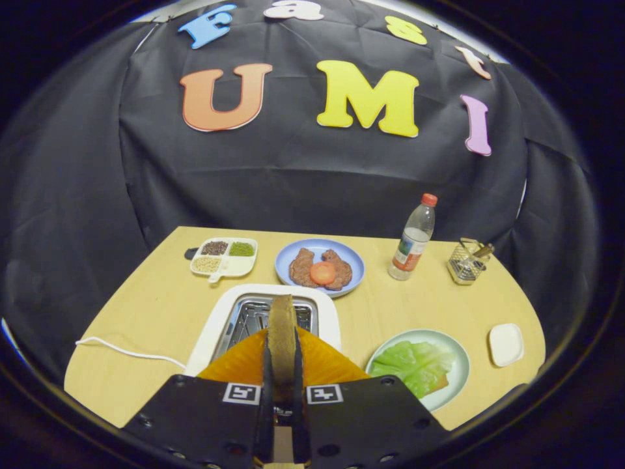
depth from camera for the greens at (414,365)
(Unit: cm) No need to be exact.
Roughly 24 centimeters
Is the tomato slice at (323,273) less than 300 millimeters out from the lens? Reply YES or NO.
NO
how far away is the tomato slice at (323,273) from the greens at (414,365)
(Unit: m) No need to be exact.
Roughly 0.30 meters
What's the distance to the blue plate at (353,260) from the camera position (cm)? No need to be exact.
Roughly 53 centimeters
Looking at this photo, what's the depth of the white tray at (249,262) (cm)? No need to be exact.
Roughly 49 centimeters
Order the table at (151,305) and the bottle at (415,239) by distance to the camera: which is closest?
The table
